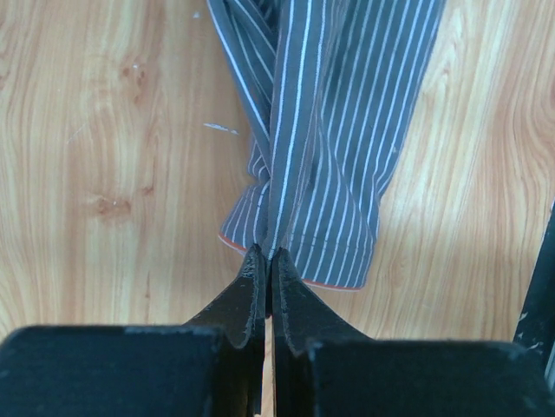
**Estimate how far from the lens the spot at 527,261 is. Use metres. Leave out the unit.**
0.235

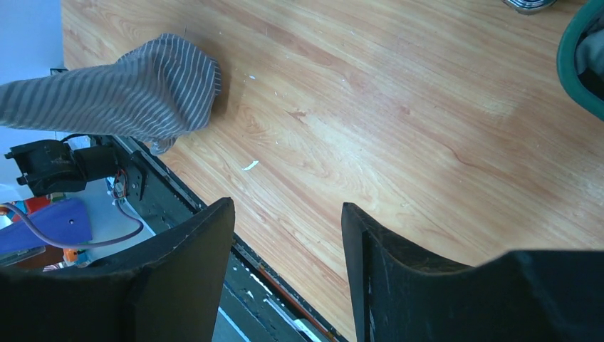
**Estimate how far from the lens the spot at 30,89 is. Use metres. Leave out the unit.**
0.274

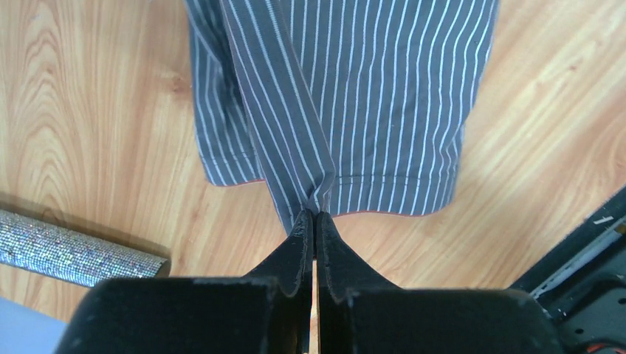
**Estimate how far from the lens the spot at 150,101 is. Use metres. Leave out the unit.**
0.221

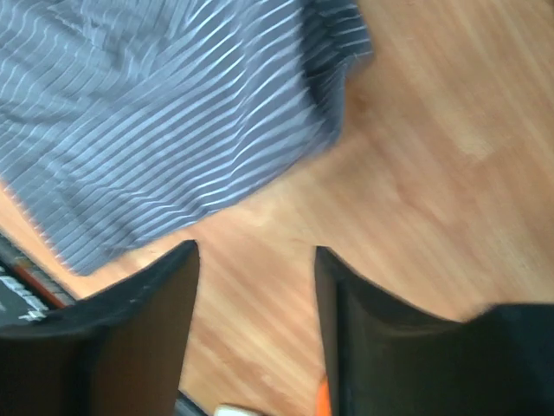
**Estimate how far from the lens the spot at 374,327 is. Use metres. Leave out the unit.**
0.069

